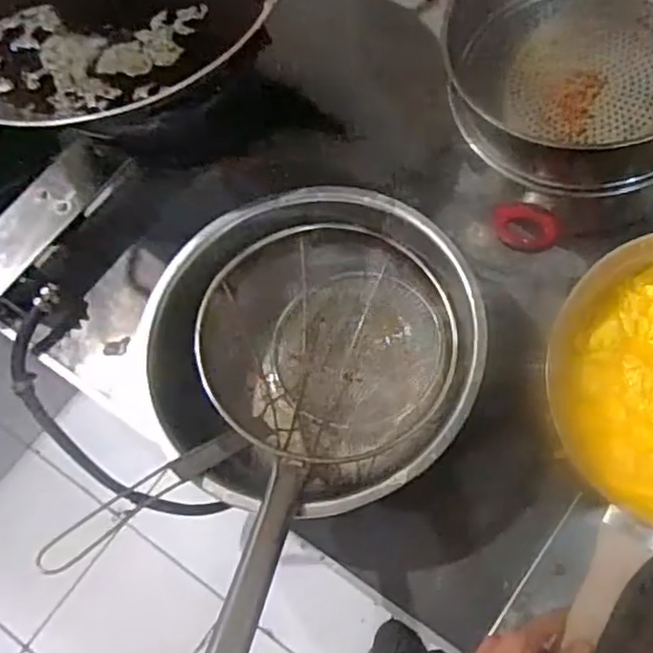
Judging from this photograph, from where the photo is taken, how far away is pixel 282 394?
814 millimetres

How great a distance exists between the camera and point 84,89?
0.806m

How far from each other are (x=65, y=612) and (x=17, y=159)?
97.3 cm

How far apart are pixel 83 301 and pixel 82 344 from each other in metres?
0.067

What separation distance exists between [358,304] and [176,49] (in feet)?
1.176

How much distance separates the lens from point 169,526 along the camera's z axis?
1489 mm

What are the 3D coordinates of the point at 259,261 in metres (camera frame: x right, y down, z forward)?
(-0.071, -0.076, 0.819)

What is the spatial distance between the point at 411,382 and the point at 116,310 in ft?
1.387

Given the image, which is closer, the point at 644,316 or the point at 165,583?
the point at 644,316

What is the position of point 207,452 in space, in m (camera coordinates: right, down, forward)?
(-0.117, 0.138, 0.733)

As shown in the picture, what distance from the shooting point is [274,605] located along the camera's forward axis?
137.5 centimetres

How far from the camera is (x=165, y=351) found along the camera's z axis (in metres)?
0.771

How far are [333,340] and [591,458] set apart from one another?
37.5cm

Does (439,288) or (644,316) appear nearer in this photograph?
(644,316)

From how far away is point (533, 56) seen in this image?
0.793 metres

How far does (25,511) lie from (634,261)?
4.688ft

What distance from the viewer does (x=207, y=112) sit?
3.132ft

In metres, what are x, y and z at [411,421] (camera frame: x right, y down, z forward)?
(0.106, 0.114, 0.756)

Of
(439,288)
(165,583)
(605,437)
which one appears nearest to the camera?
(605,437)

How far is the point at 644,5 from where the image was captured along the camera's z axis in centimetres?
77.2

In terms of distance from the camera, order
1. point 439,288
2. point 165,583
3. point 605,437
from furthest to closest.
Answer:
point 165,583
point 439,288
point 605,437

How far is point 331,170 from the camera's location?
1.037 metres

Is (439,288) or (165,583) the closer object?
(439,288)
